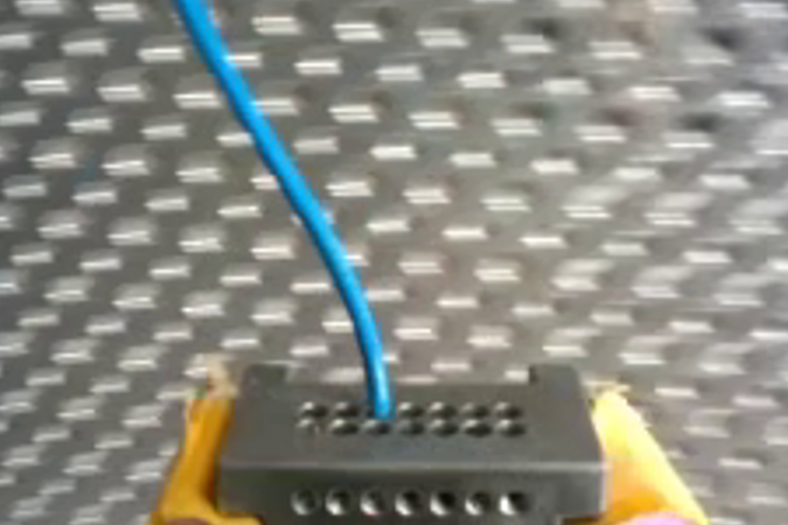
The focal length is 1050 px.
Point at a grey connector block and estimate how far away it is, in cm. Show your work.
Location: (485, 463)
Edge pixels: (222, 451), (600, 451)
Size in pixels = 600 - 222 = 378 px
True size ≈ 4.3 cm
Distance = focal length · true size / size in pixels = 1050 · 4.3 / 378 = 11.9 cm
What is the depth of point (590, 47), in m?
0.244
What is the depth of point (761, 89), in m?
0.242
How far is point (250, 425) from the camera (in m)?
0.126
